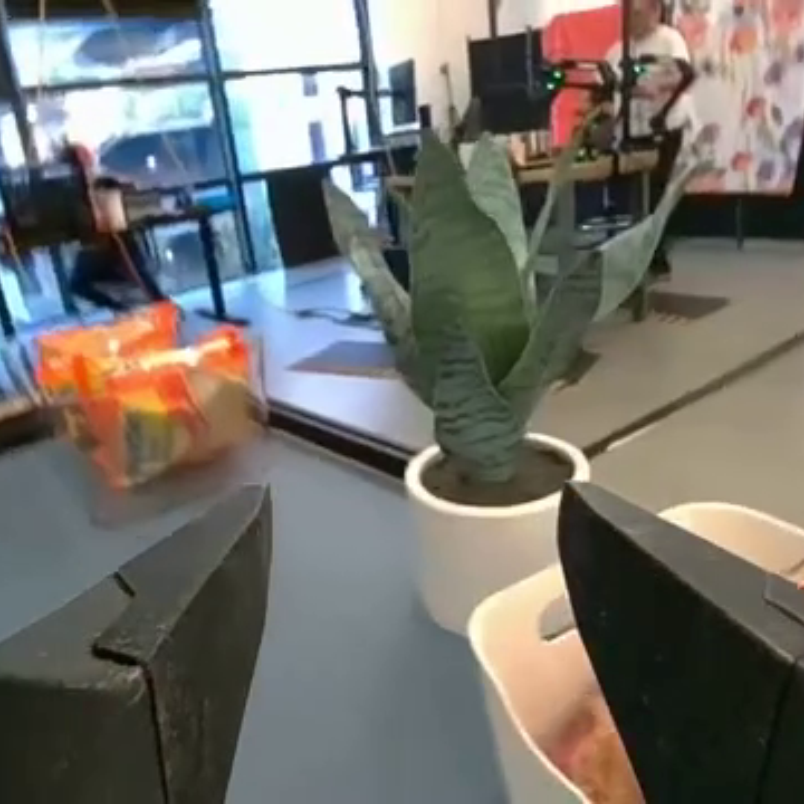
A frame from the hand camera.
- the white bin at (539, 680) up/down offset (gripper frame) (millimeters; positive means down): 144
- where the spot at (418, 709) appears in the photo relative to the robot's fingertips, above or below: below
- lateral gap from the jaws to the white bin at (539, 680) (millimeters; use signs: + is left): -57
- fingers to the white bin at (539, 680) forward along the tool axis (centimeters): 12.7
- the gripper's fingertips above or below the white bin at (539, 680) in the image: above
